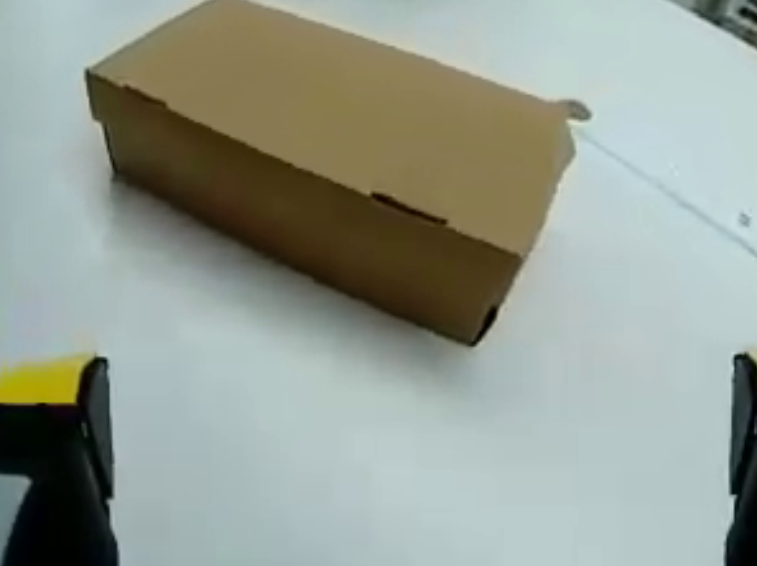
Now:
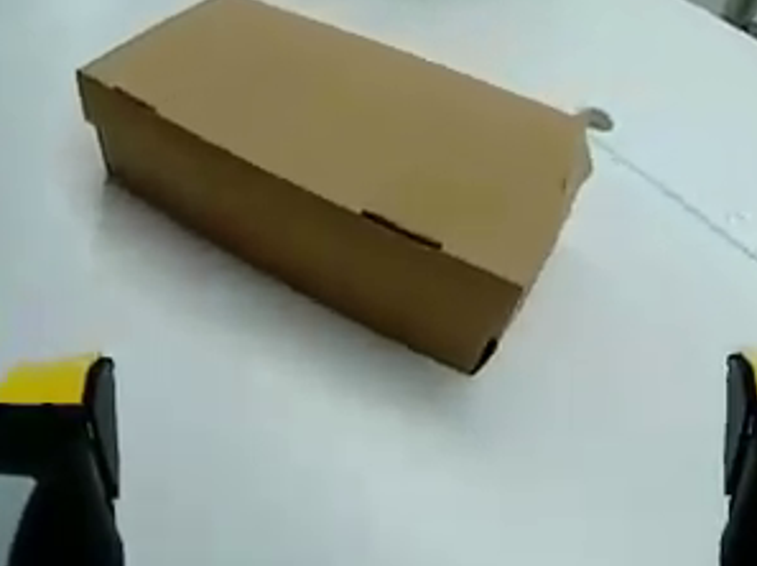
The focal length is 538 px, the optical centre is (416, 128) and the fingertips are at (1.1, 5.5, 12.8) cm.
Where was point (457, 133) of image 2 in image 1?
[452, 122]
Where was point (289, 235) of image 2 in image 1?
[297, 221]
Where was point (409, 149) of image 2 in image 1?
[409, 137]
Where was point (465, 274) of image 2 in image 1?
[470, 249]
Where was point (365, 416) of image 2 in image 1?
[375, 390]
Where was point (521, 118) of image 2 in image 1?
[509, 108]
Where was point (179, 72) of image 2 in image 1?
[186, 71]
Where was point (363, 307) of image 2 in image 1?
[368, 285]
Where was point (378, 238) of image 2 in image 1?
[385, 218]
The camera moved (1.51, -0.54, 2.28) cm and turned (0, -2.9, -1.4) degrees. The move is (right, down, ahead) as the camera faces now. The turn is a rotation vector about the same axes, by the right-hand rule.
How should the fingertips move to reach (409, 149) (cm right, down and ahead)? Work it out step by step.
Same point in image 1: (409, 137)
Lens distortion: small
Corrected for the turn = (409, 137) rotated by (0, 2.9, 1.4) degrees = (436, 137)
Parallax in x = 436 − 409 = 27 px
Pixels from centre = 436 − 416 = 20 px
Depth = (focal length × move right − pixels from centre × move ahead) ÷ parallax = (538 × 1.51 − 20 × 2.28) ÷ 27 = (812.38 − 45.6) ÷ 27 = 766.78 ÷ 27 = 28.4 cm
Right of the camera = (x − centre x) × depth ÷ focal length = (409 − 416) × 28.4 ÷ 538 = -0.4 cm
Down from the camera = (y − centre y) × depth ÷ focal length = (149 − 128) × 28.4 ÷ 538 = 1.1 cm
From the fingertips = (right, down, depth) − fingertips = (-0.4, 1.1, 28.4) − (1.1, 5.5, 12.8) = (-1.5, -4.4, 15.6) cm
Between the fingers? no
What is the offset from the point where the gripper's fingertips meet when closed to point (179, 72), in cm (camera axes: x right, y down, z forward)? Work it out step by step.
Same point in image 1: (186, 71)
Lens distortion: noticeable, but triangulation still works here
Corrected for the turn = (186, 71) rotated by (0, 2.9, 1.4) degrees = (219, 67)
Parallax in x = 219 − 179 = 40 px
Pixels from centre = 219 − 416 = -197 px
Depth = (focal length × move right − pixels from centre × move ahead) ÷ parallax = (538 × 1.51 − (-197) × 2.28) ÷ 40 = (812.38 − (-449.16)) ÷ 40 = 1261.54 ÷ 40 = 31.5 cm
Right of the camera ≈ -15.0 cm
Down from the camera ≈ -3.5 cm
From the fingertips = (right, down, depth) − fingertips = (-15.0, -3.5, 31.5) − (1.1, 5.5, 12.8) = (-16.1, -9.0, 18.7) cm
Between the fingers? no
